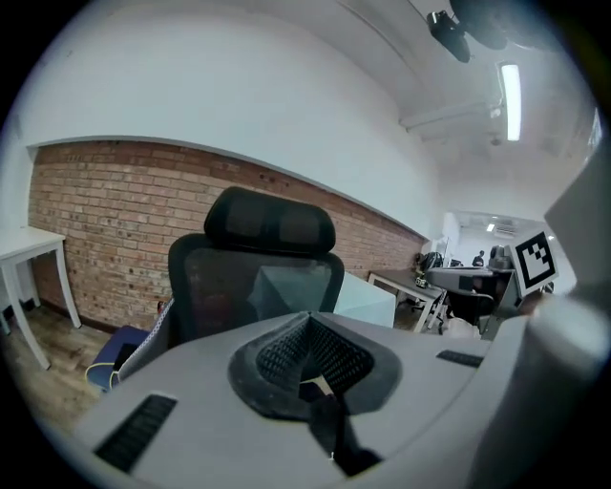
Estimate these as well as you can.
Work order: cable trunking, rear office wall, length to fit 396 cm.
1. Ranking pixel (292, 118) and the black chair near (256, 279) by distance from the camera, which comes out farther?
Looking at pixel (292, 118) and the black chair near (256, 279), the one further back is pixel (292, 118).
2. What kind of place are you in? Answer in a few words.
An indoor office space
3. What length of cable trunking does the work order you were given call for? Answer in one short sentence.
The work order calls for 396 cm of cable trunking.
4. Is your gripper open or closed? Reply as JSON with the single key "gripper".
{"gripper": "closed"}
5. Is pixel (327, 302) at a shallower depth than pixel (227, 304)? Return a boolean.
False
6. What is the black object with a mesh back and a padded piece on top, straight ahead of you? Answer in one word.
Chair
7. Depth to pixel (322, 293), please.
Pixel (322, 293) is at a depth of 45.1 centimeters.
